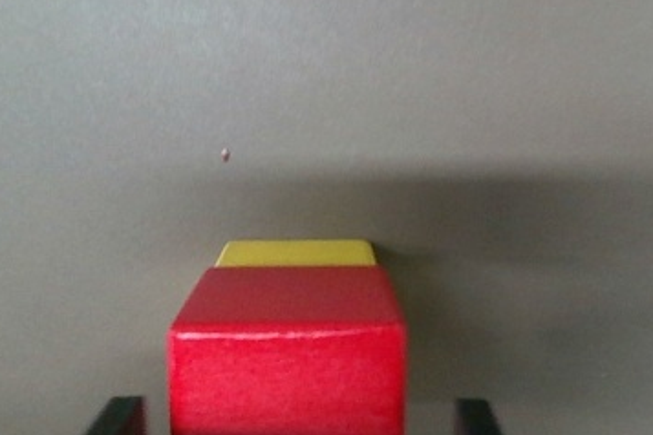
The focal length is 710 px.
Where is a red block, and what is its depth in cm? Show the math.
Position in the image: (284, 353)
Endpoints: (171, 403), (403, 400)
Size in the image = √((403 − 171)² + (403 − 400)²) = 232 px
Actual size ≈ 4.6 cm
Distance = focal length × actual size / size in the image = 710 × 4.6 / 232 = 14.1 cm
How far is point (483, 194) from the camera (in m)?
0.245
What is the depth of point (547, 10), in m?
0.237
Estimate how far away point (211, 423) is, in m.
0.139
